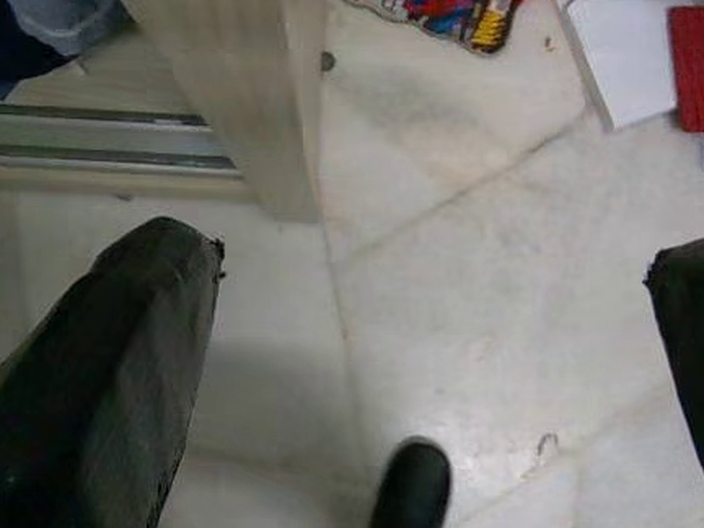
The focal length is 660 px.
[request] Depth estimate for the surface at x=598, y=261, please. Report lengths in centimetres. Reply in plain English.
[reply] It's 68.5 cm away.
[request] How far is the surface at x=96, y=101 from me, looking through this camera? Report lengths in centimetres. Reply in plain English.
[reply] It's 59.8 cm away.
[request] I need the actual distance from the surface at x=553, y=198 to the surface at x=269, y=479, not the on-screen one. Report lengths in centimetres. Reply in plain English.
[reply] My estimate is 40.9 cm.
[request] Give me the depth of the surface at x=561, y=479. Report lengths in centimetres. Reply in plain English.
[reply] Roughly 66.8 cm from the viewpoint.
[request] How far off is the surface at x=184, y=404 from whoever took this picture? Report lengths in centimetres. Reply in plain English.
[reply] About 9.2 cm.
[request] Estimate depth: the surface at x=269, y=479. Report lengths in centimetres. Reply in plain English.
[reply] About 66.1 cm.
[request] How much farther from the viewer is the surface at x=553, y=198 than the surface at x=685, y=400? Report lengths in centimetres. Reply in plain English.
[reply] Estimated 59.4 cm.
